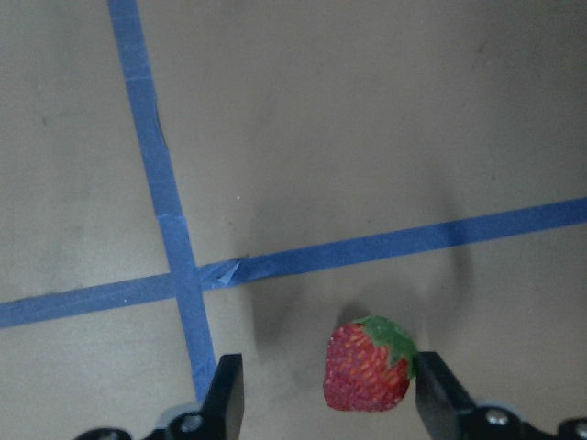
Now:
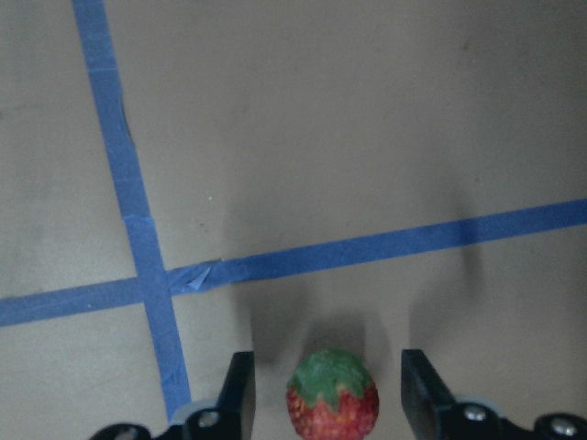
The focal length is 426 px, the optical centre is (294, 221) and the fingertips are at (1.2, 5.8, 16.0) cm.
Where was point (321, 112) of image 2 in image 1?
[342, 115]
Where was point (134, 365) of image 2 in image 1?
[167, 357]
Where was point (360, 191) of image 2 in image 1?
[380, 190]
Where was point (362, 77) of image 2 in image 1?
[381, 81]
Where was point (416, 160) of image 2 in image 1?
[432, 160]
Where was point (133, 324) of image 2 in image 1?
[166, 317]
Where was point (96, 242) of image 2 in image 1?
[132, 240]
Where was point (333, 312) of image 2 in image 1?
[353, 306]
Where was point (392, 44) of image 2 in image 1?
[409, 48]
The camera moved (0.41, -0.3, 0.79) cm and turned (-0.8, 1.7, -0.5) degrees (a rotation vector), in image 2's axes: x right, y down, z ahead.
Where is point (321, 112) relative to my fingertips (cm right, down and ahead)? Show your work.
Match in image 1: (342, 115)
Lens distortion: small
With the camera's turn undone = (342, 115) rotated by (0.8, -1.7, 0.5) degrees = (330, 109)
Parallax in x = 330 − 321 = 9 px, too small to triangulate
Depth ≈ 15.1 cm
Right of the camera = (x − centre x) × depth / focal length = (321 − 294) × 15.1 / 426 = 1.0 cm
Down from the camera = (y − centre y) × depth / focal length = (112 − 221) × 15.1 / 426 = -3.9 cm
From the fingertips = (right, down, depth) − fingertips = (1.0, -3.9, 15.1) − (1.2, 5.8, 16.0) = (-0.2, -9.7, -0.9) cm
If I closed now, would that point be between the fingertips? no
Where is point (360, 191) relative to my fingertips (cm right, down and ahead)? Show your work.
Match in image 1: (380, 190)
Lens distortion: small
With the camera's turn undone = (380, 190) rotated by (0.8, -1.7, 0.5) degrees = (367, 185)
Parallax in x = 367 − 360 = 7 px, too small to triangulate
Depth ≈ 15.6 cm
Right of the camera = (x − centre x) × depth / focal length = (360 − 294) × 15.6 / 426 = 2.4 cm
Down from the camera = (y − centre y) × depth / focal length = (191 − 221) × 15.6 / 426 = -1.1 cm
From the fingertips = (right, down, depth) − fingertips = (2.4, -1.1, 15.6) − (1.2, 5.8, 16.0) = (1.2, -6.9, -0.4) cm
If I closed now, would that point be between the fingertips? no
